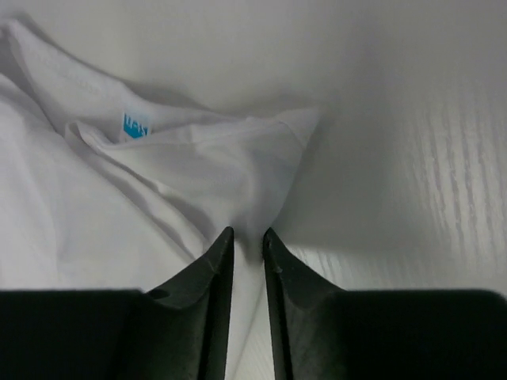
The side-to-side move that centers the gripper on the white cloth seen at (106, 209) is 8.3cm to the left.
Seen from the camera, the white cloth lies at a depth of 17.9cm.
